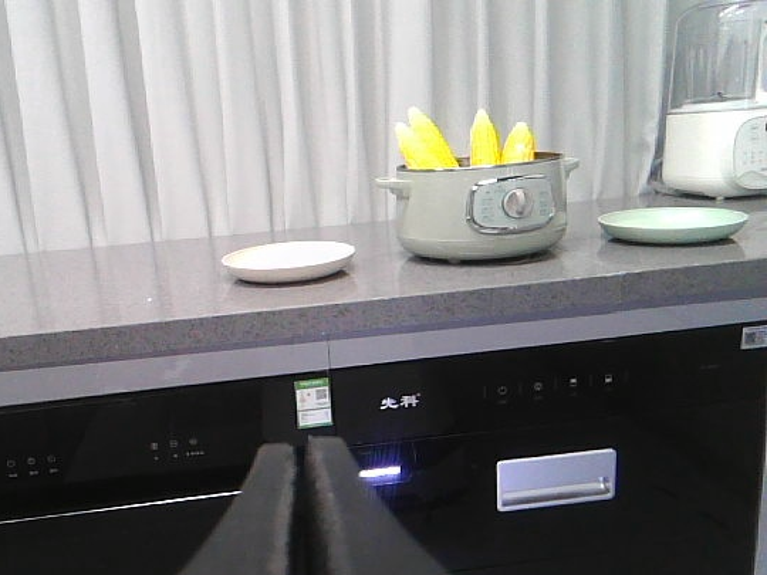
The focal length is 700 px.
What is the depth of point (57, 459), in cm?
87.8
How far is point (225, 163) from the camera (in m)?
1.410
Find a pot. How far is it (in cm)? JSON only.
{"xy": [480, 212], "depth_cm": 92.6}
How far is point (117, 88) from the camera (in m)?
1.361
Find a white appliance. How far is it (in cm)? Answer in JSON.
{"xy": [715, 148], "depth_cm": 126.2}
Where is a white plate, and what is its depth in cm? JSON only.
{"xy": [323, 261], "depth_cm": 95.4}
